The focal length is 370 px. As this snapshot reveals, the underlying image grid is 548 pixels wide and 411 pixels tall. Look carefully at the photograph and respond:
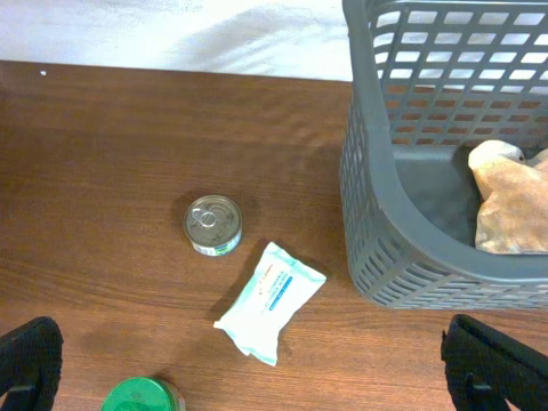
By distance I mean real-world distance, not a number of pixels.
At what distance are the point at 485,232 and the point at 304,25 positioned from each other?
39.5cm

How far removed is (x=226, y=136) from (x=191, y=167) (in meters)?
0.08

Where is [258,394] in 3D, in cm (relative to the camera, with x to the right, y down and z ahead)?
(-1.8, 21.4, 41.8)

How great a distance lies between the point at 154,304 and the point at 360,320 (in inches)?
10.11

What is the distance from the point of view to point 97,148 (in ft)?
1.87

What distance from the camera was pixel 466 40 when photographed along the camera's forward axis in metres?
0.40

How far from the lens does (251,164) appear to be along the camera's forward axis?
0.56 metres

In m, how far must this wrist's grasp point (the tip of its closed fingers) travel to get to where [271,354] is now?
0.35

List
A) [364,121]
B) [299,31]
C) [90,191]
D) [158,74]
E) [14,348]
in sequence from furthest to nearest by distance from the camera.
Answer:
[158,74] > [299,31] > [90,191] > [364,121] > [14,348]

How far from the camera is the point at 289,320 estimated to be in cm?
45.7

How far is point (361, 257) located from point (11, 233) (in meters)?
0.47

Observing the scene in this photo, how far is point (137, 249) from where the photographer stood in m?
0.49

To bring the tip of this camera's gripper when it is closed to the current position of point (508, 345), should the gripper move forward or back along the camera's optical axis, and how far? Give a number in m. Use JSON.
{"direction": "back", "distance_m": 0.018}

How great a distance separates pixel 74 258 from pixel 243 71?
0.41 meters

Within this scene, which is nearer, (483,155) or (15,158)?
(483,155)

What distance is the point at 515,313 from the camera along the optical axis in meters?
0.47

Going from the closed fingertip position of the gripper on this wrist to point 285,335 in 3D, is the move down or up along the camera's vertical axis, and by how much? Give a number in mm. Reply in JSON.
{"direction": "down", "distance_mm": 123}

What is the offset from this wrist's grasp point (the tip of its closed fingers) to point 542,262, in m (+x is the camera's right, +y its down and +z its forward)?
(0.153, -0.002, 0.113)

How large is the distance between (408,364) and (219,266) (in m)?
0.26

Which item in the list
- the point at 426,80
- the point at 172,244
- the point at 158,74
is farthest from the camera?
the point at 158,74

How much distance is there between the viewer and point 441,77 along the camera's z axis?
436 mm

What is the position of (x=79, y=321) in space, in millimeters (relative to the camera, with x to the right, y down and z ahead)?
(-239, 142, 447)

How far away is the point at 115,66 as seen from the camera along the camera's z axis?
25.80 inches

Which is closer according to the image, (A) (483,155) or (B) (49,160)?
(A) (483,155)

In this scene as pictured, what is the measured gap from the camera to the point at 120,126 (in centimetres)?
59.2

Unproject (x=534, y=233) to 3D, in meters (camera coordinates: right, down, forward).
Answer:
(0.329, 0.035, 0.471)
